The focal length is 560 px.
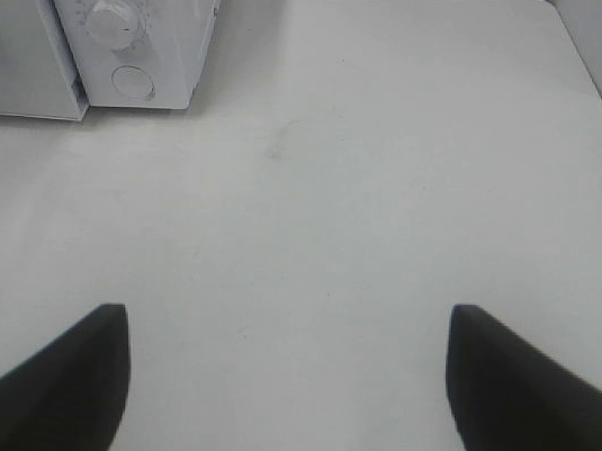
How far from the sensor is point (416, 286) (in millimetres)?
414

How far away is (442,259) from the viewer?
0.430 meters

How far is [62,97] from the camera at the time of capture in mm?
512

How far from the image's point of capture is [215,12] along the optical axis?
24.09 inches

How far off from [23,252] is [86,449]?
378mm

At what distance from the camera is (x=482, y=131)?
1.721 feet

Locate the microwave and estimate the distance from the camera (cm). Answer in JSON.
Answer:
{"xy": [155, 6], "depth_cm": 43.5}

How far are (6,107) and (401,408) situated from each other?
44.3 centimetres

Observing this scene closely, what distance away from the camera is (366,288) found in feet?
1.352

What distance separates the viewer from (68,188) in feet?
1.554

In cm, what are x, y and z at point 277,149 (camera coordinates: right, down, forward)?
(-2.1, -7.0, 50.6)

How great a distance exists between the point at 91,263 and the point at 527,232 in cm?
33.7

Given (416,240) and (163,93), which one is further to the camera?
(163,93)

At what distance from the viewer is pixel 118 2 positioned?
43.0cm

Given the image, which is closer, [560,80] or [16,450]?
[16,450]

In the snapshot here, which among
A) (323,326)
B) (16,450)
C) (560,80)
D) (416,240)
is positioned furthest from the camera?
(560,80)

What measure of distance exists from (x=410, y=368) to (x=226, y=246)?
0.162 meters

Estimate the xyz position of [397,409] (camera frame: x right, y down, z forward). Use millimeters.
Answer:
(60, 114, 357)
